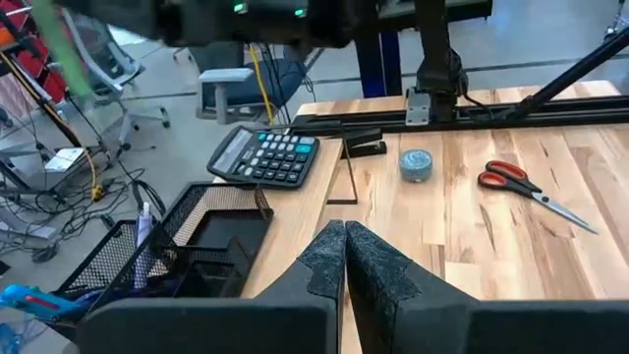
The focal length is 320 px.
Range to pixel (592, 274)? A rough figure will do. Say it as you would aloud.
four hundred eleven millimetres
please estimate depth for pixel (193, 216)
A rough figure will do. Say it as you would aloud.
four hundred forty-one millimetres
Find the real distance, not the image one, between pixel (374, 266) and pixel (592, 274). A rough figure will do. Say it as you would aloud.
four hundred ninety-six millimetres
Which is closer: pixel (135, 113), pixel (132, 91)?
pixel (135, 113)
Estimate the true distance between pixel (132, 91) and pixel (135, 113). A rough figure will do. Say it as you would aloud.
eight hundred four millimetres
